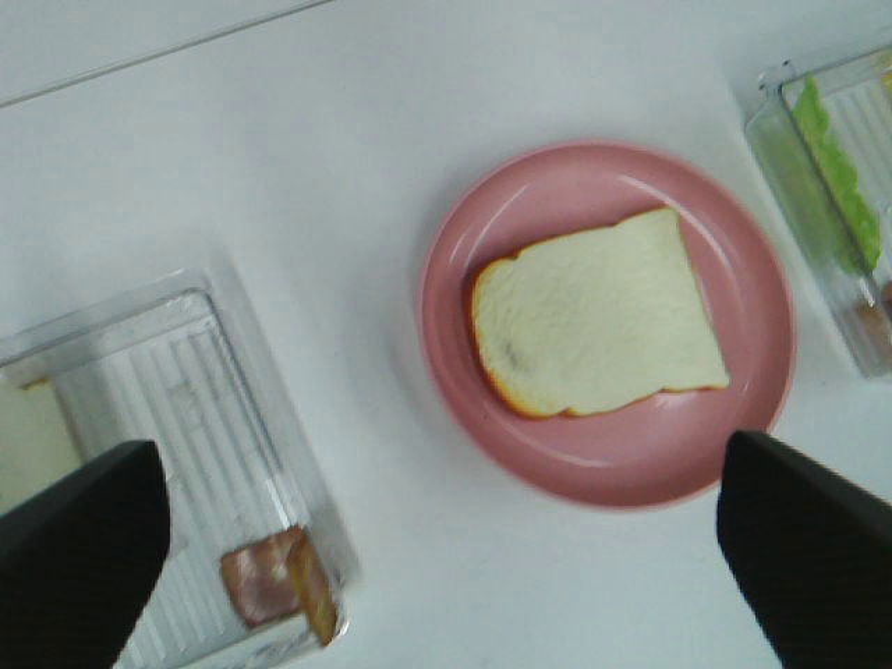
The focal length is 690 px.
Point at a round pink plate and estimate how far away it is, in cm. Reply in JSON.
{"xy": [655, 452], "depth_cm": 38.8}
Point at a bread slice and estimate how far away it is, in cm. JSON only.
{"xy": [590, 321], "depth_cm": 37.7}
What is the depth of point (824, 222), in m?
0.391
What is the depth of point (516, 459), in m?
0.376
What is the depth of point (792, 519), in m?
0.100
